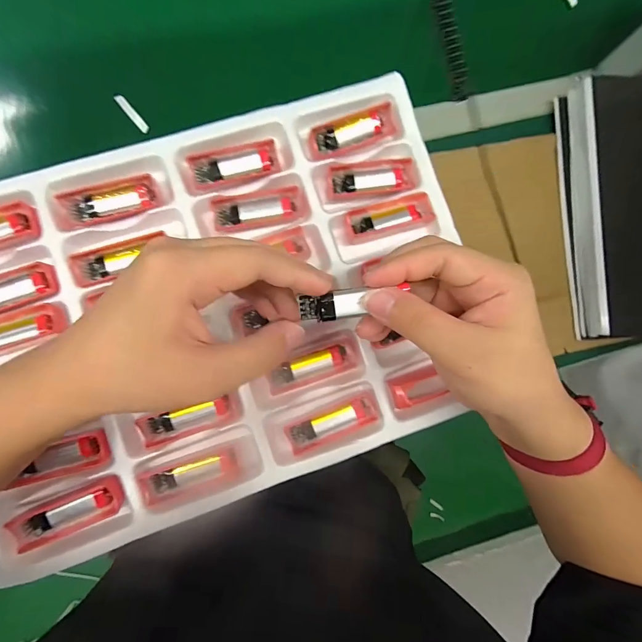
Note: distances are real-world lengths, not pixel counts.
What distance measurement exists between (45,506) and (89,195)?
26.1cm

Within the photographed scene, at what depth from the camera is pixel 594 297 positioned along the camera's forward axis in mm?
393

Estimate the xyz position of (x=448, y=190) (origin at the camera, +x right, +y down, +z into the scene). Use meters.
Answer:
(0.162, -0.165, 0.453)

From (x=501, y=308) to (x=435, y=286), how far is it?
1.85 inches

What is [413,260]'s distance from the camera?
0.200 metres

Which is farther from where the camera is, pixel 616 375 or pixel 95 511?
pixel 616 375

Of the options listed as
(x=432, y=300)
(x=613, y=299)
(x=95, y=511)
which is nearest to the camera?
(x=432, y=300)

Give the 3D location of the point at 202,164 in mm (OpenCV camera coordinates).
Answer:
(-106, -140, 320)

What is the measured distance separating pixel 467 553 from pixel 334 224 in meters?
1.094

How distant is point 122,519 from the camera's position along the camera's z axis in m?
0.294

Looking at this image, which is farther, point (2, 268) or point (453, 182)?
point (453, 182)

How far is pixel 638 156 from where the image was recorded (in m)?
0.392

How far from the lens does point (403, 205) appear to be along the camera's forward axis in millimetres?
334

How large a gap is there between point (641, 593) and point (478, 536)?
1.117m

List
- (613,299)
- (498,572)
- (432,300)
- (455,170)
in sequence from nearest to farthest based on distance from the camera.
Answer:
1. (432,300)
2. (613,299)
3. (455,170)
4. (498,572)

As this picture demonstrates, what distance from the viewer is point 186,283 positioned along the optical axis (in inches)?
6.39

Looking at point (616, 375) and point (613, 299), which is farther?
point (616, 375)

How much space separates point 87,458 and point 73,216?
205mm

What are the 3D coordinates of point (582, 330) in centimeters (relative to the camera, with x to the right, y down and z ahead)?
(29.7, 1.1, 40.5)

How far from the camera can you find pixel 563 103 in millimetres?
429

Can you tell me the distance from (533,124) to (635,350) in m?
0.302

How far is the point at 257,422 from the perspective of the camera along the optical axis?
0.306m

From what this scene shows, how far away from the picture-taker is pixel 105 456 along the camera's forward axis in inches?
11.47
